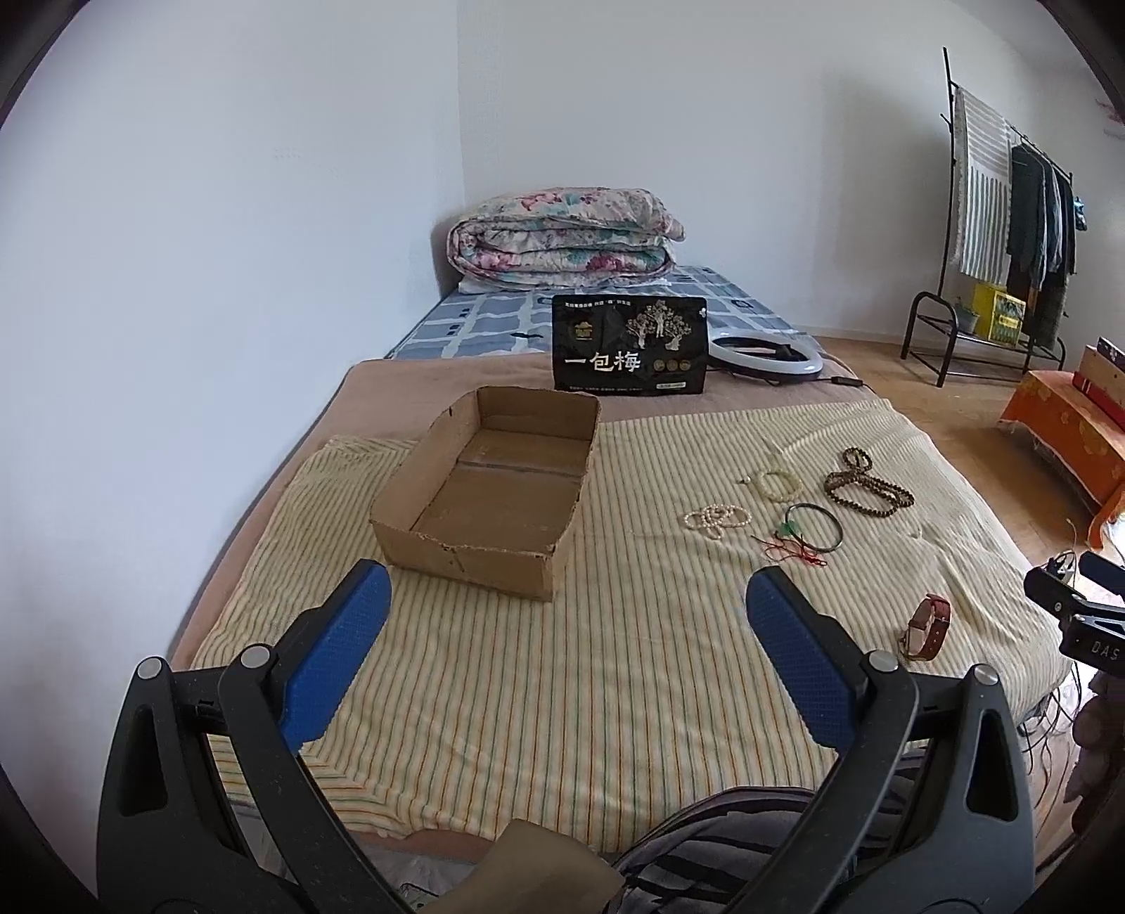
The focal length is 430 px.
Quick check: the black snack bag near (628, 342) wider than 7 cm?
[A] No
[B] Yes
[B]
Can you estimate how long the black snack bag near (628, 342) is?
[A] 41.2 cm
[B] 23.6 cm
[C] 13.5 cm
[B]
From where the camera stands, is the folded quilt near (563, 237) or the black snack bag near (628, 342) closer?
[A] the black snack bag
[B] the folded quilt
[A]
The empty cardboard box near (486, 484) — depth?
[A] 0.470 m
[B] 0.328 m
[A]
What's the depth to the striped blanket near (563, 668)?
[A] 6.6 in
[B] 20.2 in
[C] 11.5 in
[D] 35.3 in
[C]
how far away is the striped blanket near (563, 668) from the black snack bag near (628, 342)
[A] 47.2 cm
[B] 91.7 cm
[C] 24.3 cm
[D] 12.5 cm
[A]
